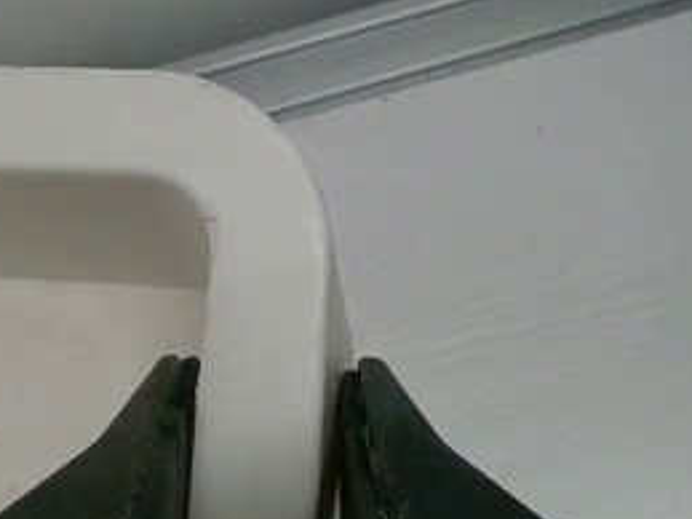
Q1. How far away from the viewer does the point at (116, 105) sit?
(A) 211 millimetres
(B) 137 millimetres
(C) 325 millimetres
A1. B

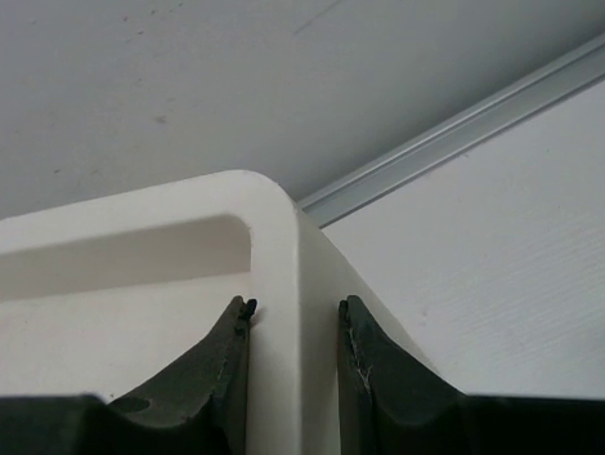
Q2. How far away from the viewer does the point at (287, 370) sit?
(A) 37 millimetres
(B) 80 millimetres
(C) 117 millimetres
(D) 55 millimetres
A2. C

